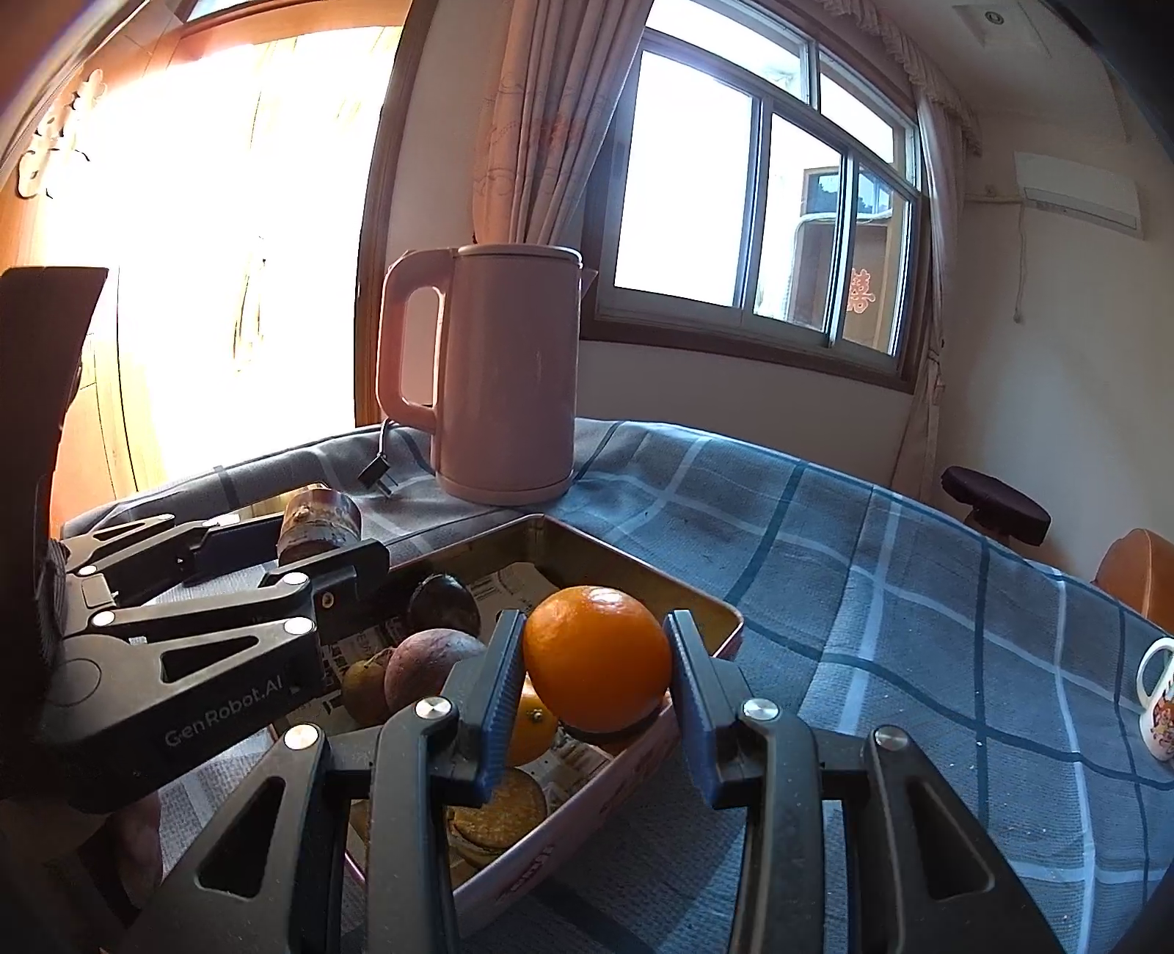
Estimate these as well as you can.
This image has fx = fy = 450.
Suppose you list the objects from nearest to farthest relative to the camera. Is the large orange at column 596, row 654 listed earlier than the pink kettle?
yes
If a photographer sorted just the pink kettle and the smaller orange at column 536, row 726 into near and far layers, would the smaller orange at column 536, row 726 go in the foreground or the background?
the foreground
